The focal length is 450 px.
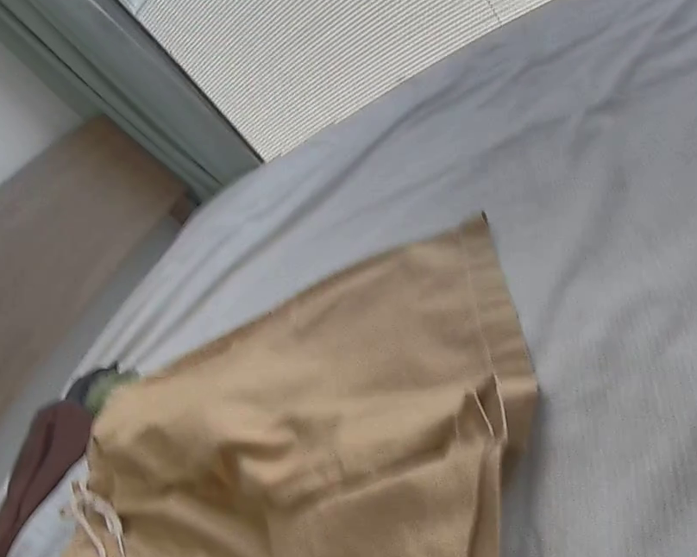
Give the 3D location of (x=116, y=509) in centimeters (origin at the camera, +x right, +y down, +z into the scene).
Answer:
(-21.5, 20.6, 34.6)

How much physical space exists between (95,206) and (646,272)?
1329 millimetres

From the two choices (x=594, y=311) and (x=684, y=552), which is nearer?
(x=684, y=552)

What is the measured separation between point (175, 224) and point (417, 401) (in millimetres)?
1377

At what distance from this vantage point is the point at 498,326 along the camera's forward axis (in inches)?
9.63

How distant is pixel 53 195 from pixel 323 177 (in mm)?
832

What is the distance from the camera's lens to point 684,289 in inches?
7.43

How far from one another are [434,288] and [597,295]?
0.109m

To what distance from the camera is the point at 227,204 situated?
3.860ft

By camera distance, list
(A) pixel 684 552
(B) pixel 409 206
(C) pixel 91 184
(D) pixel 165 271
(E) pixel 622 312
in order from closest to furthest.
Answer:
(A) pixel 684 552
(E) pixel 622 312
(B) pixel 409 206
(D) pixel 165 271
(C) pixel 91 184

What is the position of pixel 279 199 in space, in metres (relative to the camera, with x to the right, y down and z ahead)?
(-0.128, -0.150, 0.846)

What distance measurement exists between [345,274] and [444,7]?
0.935 metres

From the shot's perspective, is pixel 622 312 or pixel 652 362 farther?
pixel 622 312

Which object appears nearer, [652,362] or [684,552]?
[684,552]

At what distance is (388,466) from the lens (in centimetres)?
17.3

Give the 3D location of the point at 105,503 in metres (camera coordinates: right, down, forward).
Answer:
(-0.235, 0.210, 0.360)

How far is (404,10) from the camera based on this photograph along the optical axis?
105.2 cm

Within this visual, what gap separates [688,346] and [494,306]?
11.3cm

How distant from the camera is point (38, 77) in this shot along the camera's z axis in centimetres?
124.4

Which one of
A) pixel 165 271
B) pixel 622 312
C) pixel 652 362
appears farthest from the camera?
pixel 165 271

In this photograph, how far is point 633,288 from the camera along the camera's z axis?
0.209m

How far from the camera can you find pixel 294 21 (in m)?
1.124

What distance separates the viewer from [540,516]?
155 millimetres
